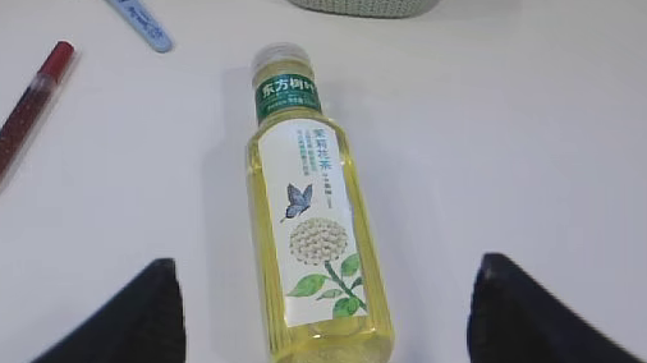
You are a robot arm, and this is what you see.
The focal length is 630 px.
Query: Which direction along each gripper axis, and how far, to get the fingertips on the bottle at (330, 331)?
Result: right 0.4 cm, down 11.6 cm, forward 11.6 cm
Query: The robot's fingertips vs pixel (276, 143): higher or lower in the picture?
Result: lower
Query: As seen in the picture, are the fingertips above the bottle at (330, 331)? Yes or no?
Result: yes
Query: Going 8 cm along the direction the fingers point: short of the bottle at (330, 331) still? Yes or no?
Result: yes
